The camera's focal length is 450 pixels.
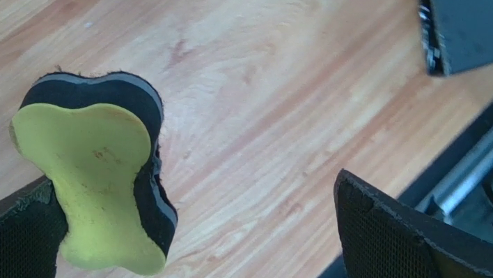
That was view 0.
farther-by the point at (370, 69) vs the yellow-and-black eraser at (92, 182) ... 24 cm
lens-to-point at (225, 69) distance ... 31 cm
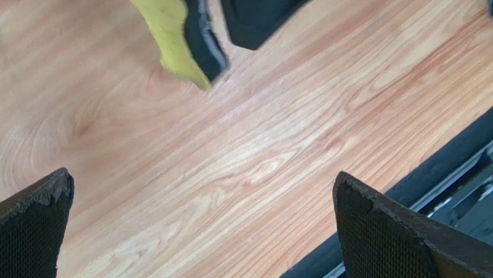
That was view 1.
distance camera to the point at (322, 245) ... 35 cm
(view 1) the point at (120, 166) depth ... 29 cm
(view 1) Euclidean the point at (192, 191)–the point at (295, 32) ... 13 cm
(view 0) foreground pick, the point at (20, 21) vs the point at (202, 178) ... The point at (20, 21)
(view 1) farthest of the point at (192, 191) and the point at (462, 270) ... The point at (192, 191)
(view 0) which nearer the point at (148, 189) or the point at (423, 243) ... The point at (423, 243)
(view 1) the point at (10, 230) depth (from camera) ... 10 cm
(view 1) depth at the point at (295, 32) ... 32 cm
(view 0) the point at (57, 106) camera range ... 11 cm
